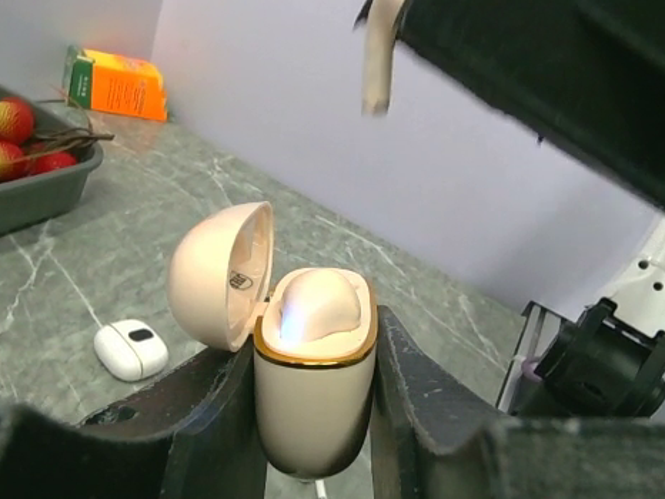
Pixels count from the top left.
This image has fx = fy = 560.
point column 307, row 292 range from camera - 10.2 centimetres
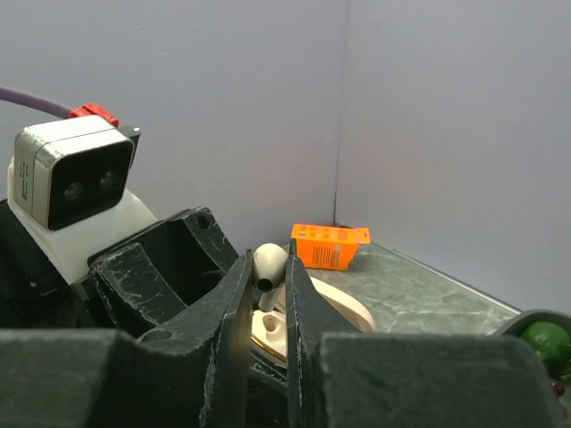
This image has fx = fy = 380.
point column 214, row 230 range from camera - 20.4 centimetres
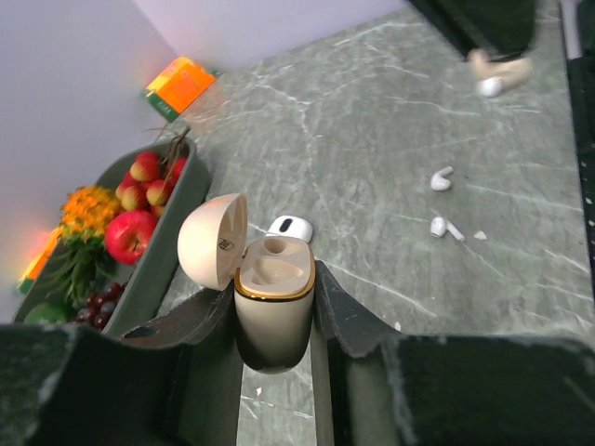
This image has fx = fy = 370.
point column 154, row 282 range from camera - 46.1 centimetres
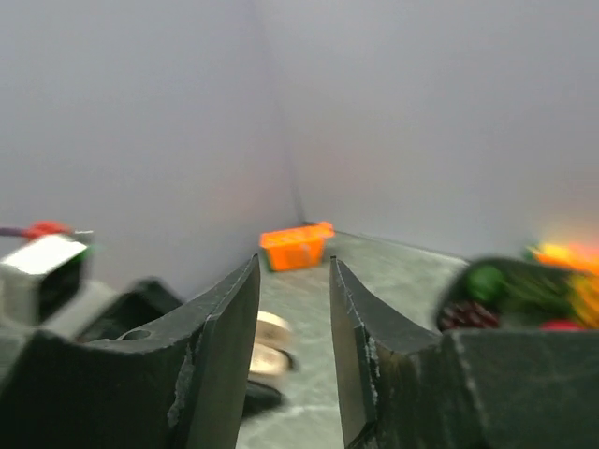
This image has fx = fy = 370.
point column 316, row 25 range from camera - 78.2 centimetres
